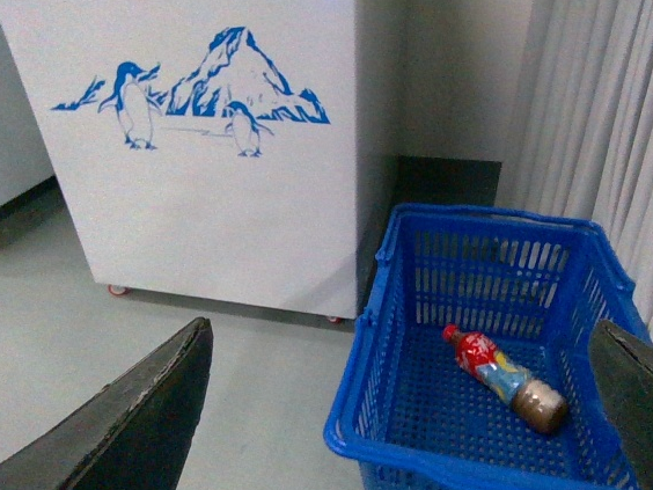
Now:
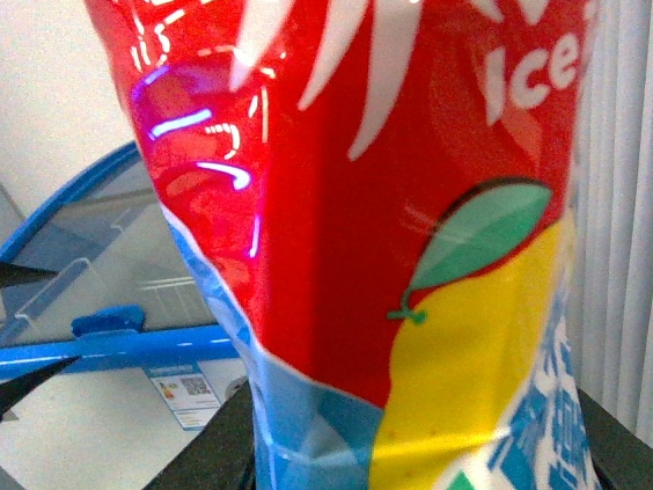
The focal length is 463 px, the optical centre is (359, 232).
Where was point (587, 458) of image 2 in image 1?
moved
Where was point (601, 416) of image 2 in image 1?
on the gripper
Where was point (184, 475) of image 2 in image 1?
on the gripper
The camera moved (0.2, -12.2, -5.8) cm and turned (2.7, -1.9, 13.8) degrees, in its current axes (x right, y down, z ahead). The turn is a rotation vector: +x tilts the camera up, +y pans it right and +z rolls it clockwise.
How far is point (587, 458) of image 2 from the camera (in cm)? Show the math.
Match in image 1: it moved, so can't triangulate
Depth by eye ≈ 6.5 cm
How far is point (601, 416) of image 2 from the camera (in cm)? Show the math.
Match in image 1: it moves with the camera, so can't triangulate
Depth by eye ≈ 7.2 cm
